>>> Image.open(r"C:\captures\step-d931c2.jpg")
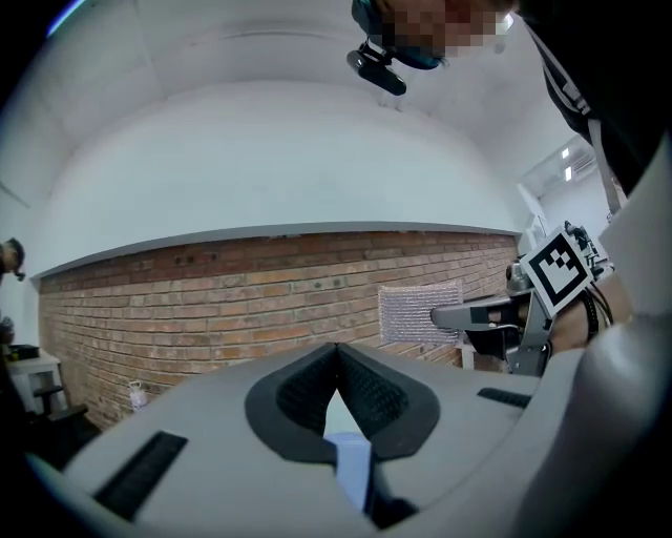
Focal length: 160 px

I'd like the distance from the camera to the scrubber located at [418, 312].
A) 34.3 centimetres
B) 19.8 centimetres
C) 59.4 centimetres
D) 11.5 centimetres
B

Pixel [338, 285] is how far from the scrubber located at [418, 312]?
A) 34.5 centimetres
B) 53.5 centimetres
B

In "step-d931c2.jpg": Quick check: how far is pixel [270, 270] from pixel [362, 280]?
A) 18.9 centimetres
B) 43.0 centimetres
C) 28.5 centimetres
B

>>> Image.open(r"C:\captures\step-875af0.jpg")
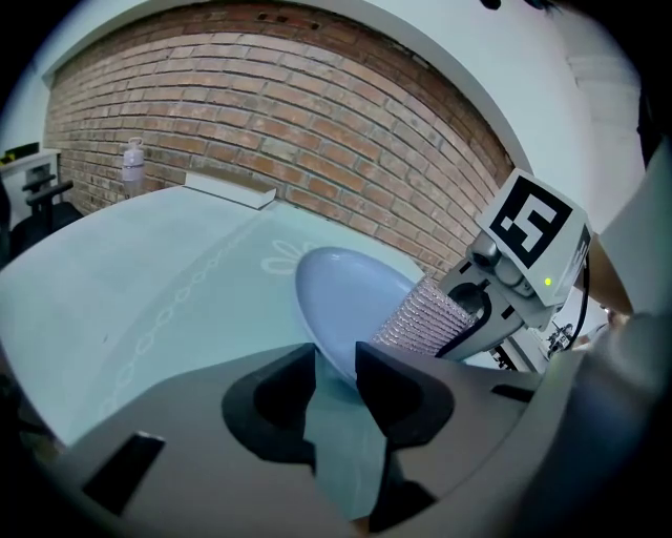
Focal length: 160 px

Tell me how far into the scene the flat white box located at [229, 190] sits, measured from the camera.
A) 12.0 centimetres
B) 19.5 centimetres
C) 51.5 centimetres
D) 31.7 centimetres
D

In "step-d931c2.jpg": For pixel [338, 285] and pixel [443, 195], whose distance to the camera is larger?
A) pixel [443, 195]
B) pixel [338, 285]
A

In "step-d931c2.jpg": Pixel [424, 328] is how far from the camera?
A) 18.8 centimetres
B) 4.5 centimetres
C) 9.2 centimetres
A

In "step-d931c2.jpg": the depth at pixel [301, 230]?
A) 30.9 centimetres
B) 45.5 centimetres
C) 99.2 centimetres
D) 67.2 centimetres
D

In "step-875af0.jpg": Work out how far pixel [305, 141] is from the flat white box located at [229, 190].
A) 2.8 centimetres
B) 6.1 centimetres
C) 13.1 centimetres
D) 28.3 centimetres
D

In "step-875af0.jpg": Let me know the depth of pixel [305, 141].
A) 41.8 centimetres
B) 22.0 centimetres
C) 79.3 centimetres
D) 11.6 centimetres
A

